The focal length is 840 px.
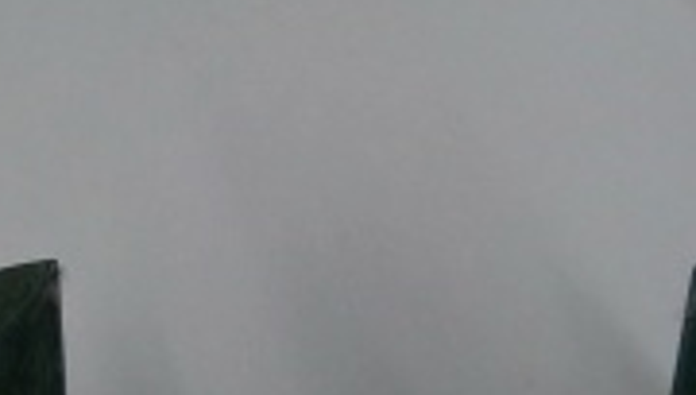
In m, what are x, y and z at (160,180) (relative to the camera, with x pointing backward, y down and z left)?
(-0.161, -0.003, 0.036)

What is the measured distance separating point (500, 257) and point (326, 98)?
0.050 meters

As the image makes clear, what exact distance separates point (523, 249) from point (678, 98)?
0.181 feet

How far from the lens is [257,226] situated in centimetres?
15.6

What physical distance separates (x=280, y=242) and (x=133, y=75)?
5.4 centimetres

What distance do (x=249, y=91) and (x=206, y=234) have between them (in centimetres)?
3.8

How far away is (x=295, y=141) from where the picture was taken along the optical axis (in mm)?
169

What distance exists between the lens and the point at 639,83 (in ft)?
0.609

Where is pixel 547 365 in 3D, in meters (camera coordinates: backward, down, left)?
(-0.141, 0.028, -0.033)

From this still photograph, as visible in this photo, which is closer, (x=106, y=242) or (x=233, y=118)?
(x=106, y=242)

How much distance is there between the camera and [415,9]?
0.645 feet

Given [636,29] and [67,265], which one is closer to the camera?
[67,265]

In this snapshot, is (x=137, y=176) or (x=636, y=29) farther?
(x=636, y=29)

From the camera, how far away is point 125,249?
0.150 metres

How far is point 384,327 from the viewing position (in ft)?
0.472

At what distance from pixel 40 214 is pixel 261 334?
0.049 metres

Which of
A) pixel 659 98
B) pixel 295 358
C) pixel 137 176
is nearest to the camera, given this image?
pixel 295 358

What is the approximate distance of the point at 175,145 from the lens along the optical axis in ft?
0.546

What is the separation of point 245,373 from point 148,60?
7.8cm

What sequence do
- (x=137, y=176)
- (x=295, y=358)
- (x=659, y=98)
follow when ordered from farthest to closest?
(x=659, y=98) → (x=137, y=176) → (x=295, y=358)

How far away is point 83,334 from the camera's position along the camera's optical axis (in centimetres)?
13.9

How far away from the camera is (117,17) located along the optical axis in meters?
0.189

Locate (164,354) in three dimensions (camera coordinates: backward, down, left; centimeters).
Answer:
(-13.8, 2.6, 3.1)
